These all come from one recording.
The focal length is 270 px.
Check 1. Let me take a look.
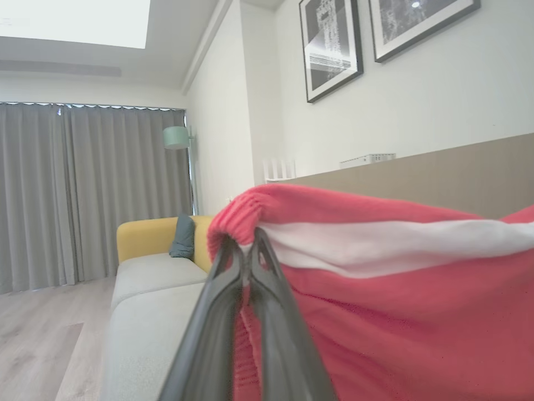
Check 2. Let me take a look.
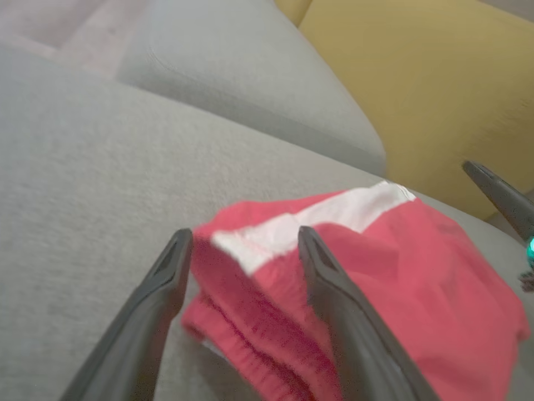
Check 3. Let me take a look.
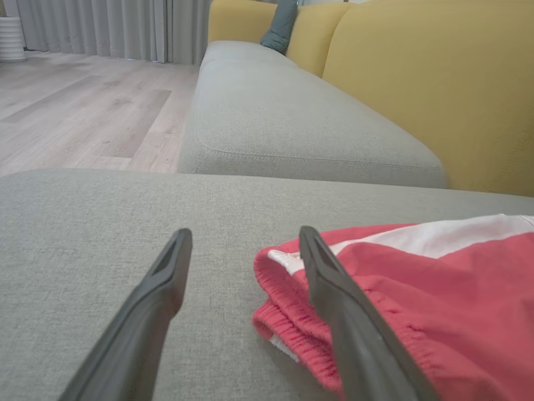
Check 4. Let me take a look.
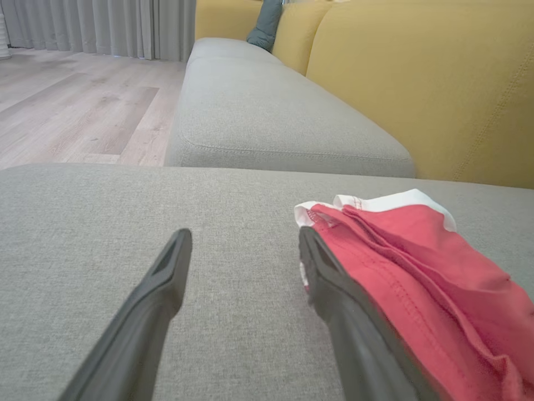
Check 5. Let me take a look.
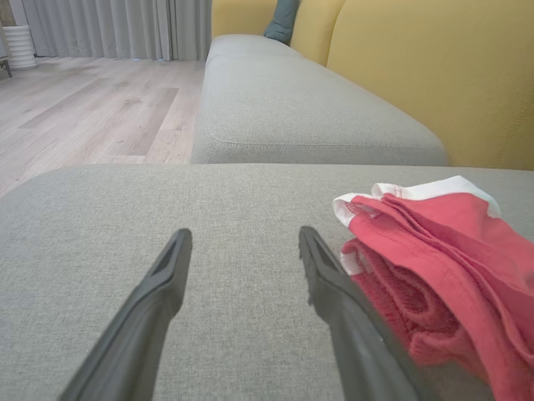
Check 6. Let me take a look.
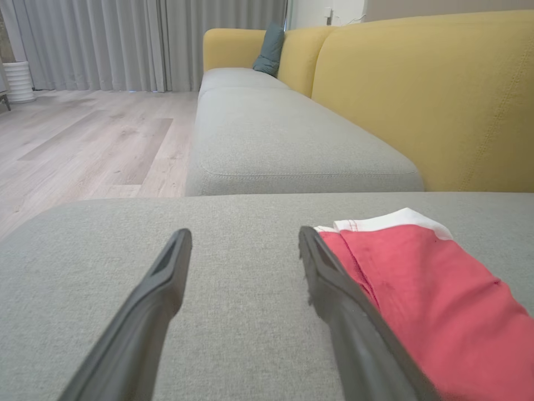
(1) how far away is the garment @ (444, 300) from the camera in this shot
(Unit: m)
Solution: About 0.20 meters.
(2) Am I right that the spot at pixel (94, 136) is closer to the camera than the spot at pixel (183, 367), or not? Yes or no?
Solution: No.
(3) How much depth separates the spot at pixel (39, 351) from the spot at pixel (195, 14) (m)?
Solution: About 2.94 meters.
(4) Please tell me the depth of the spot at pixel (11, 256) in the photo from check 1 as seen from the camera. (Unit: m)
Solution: About 2.66 meters.
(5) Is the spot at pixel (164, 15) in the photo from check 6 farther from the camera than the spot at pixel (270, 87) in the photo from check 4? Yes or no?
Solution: Yes.
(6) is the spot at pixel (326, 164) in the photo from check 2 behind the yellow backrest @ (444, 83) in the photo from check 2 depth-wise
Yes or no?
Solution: No.
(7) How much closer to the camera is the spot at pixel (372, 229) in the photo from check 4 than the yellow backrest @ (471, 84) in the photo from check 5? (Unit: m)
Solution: 0.44 meters.
